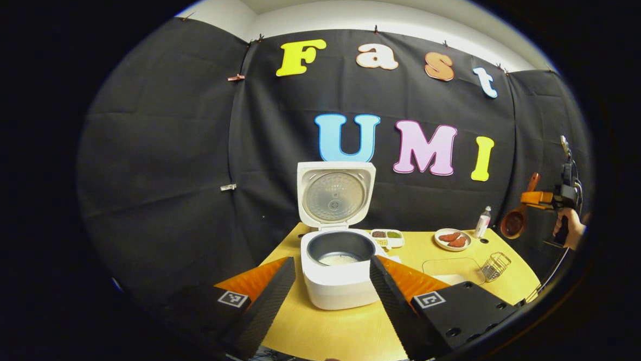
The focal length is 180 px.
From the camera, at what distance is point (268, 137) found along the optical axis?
864mm

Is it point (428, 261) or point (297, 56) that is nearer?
point (428, 261)

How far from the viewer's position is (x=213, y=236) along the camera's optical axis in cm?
78.0

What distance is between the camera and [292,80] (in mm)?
786

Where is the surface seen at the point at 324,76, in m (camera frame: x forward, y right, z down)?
(0.763, 0.013, -0.623)

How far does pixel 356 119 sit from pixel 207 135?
2.501ft

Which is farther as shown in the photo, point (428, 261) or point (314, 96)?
point (314, 96)

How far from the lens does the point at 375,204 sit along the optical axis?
2.852 ft

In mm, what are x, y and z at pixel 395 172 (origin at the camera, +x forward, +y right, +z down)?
(823, 378, -47)

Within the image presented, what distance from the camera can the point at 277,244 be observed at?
1034 millimetres

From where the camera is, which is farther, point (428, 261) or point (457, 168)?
point (457, 168)

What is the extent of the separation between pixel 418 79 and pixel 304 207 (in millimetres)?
928

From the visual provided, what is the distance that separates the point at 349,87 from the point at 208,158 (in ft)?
2.729

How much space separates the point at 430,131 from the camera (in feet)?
2.389

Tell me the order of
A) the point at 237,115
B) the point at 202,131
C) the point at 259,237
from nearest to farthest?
the point at 202,131 < the point at 237,115 < the point at 259,237

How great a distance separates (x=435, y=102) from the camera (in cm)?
68.3

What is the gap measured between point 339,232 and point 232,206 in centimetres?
69.5

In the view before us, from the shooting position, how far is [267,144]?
880mm

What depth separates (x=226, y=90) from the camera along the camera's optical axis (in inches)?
29.89

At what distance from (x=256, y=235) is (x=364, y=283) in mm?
869

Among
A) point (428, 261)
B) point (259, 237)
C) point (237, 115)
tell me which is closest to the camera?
point (428, 261)

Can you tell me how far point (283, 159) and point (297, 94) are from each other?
40.3cm

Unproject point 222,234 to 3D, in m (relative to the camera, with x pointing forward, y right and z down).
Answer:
(0.838, -0.569, 0.347)
